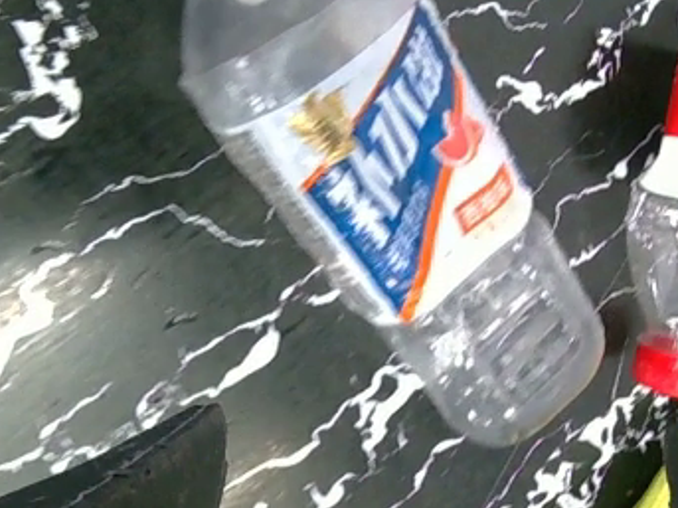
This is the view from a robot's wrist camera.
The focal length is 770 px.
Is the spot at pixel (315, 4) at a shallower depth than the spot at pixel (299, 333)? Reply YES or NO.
YES

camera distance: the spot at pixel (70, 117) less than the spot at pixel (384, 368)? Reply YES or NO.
YES

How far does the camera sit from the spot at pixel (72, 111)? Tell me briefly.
In this image, the depth of the spot at pixel (72, 111) is roughly 236 millimeters.

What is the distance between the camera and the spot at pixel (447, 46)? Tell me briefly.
The camera is separated from the spot at pixel (447, 46) by 210 millimeters.

